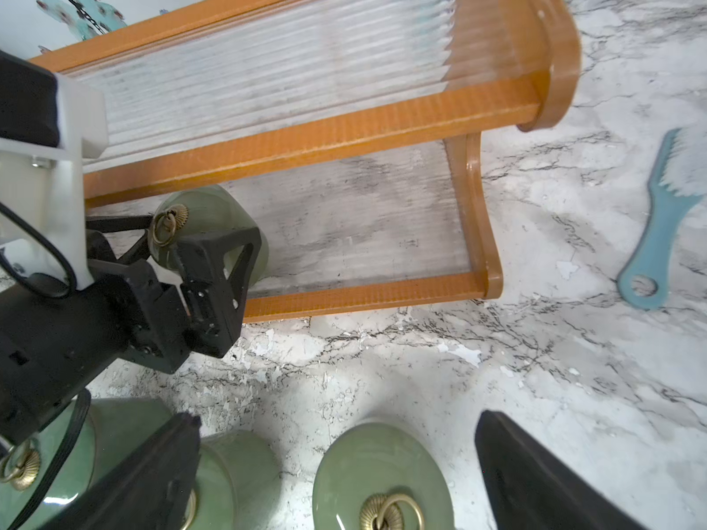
The point at column 511, row 485 has a depth from the camera of 8 centimeters.
Along the camera's viewing axis, the point at column 276, row 214 is 32 centimeters out.
The z-distance from the camera to the point at column 117, row 459 is 19 centimeters.
The point at column 171, row 431 is at a depth of 8 centimeters.
The depth of the point at column 514, row 365 is 24 centimeters.
The point at column 487, row 429 appears at a camera distance of 9 centimeters.
Seen from the camera, the point at column 58, row 392 lies at a depth of 11 centimeters.
